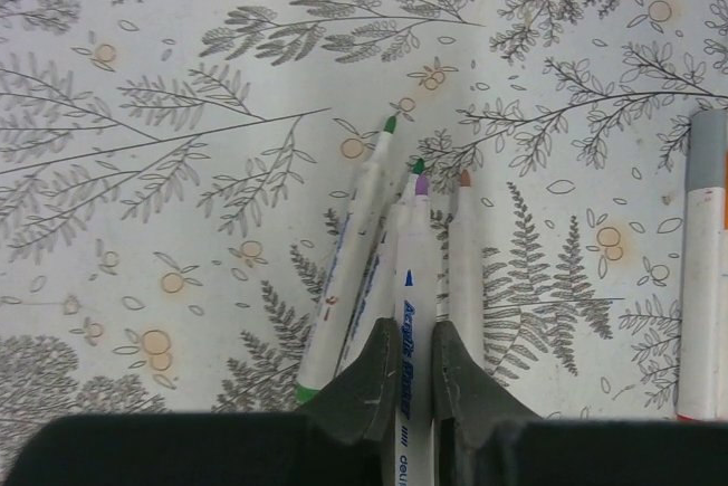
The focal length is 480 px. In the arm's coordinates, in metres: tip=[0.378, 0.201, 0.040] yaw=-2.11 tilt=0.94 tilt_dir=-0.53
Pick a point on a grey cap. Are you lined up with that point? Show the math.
Grey cap: pixel (707, 131)
Where the gripper would land, going straight down: (418, 333)
Offset right in the image ~ 0.111 m
Offset up in the image ~ 0.075 m
Image right, in the arm's axes = (cos(yaw), sin(yaw)) = (cos(-2.11), sin(-2.11)) = (-0.513, -0.858)
Image up, in the arm's axes = (-sin(yaw), cos(yaw)) = (0.858, -0.513)
Move = offset right * image right + offset up * image up = 0.111 * (-0.513, -0.858) + 0.075 * (0.858, -0.513) = (0.007, -0.134) m
Goal = tip + move = (0.378, 0.201) + (0.007, -0.134) = (0.385, 0.067) m
Distance to move = sqrt(0.007**2 + (-0.134)**2) = 0.134 m
Lined up (within 0.02 m)? 0.134 >= 0.02, so no
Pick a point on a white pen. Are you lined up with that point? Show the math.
White pen: pixel (463, 228)
Where the gripper would land, going straight down: (418, 333)
Offset right in the image ~ 0.017 m
Offset up in the image ~ 0.038 m
Image right, in the arm's axes = (cos(yaw), sin(yaw)) = (cos(-2.11), sin(-2.11)) = (-0.513, -0.858)
Image up, in the arm's axes = (-sin(yaw), cos(yaw)) = (0.858, -0.513)
Move = offset right * image right + offset up * image up = 0.017 * (-0.513, -0.858) + 0.038 * (0.858, -0.513) = (0.024, -0.034) m
Goal = tip + move = (0.378, 0.201) + (0.024, -0.034) = (0.402, 0.167) m
Distance to move = sqrt(0.024**2 + (-0.034)**2) = 0.042 m
Lined up (within 0.02 m)? 0.042 >= 0.02, so no
